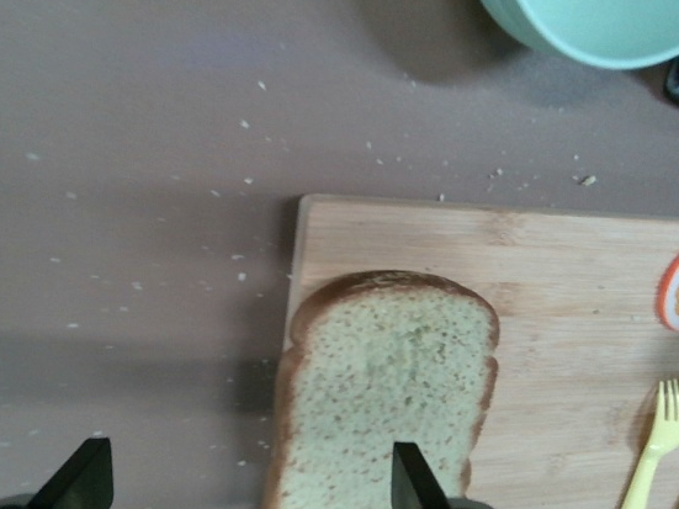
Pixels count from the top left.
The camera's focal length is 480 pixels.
For the fingers to line up with the bread slice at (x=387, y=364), the hand should shift 58 mm right.
To line the gripper up with the wooden cutting board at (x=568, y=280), it should move 157 mm right and 49 mm up.
Only counting the approach direction, the bread slice is forward of the fingertip plane by 59 mm.
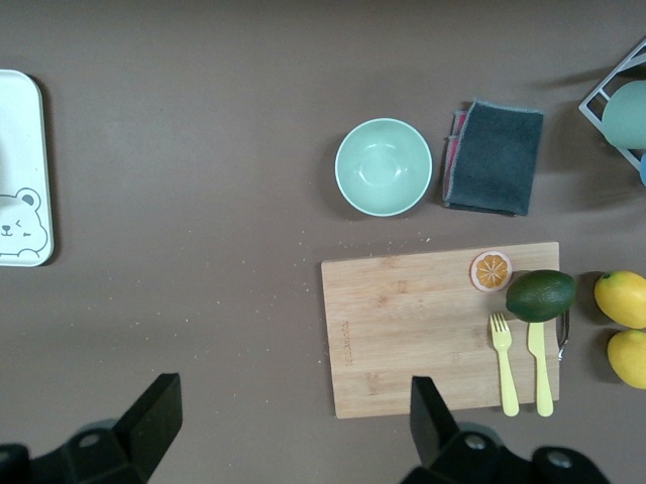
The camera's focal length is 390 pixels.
For the fingers to line up with the slice at (x=492, y=266), the hand should shift 242 mm right.
Only counting the approach direction, the wooden cutting board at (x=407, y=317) is forward of the fingertip plane by 377 mm.
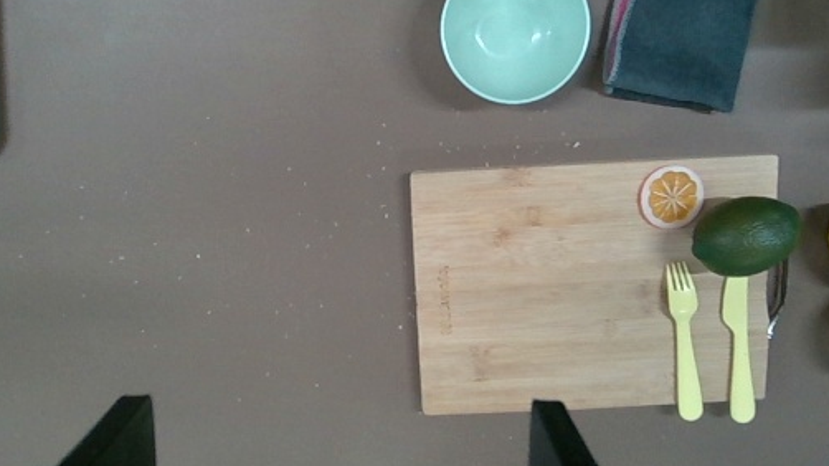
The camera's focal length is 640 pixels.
For the fingers to line up with the wooden cutting board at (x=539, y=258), the hand should shift 150 mm right.
Only counting the approach direction, the wooden cutting board is forward of the fingertip plane by 415 mm.
